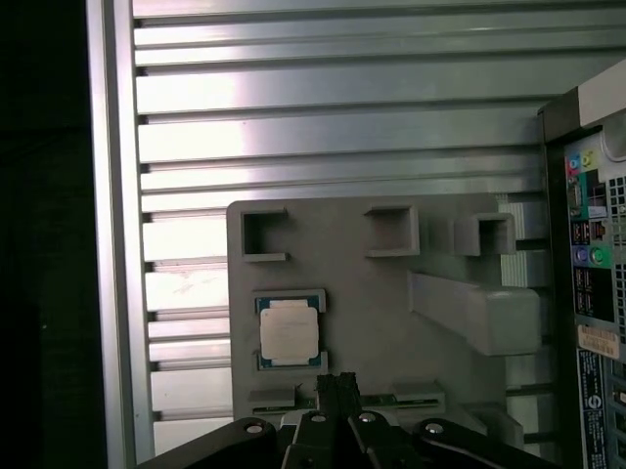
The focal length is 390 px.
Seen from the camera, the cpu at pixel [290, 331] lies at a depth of 289 millimeters.
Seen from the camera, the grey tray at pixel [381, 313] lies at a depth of 306 millimeters.
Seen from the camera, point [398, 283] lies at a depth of 307 millimeters.
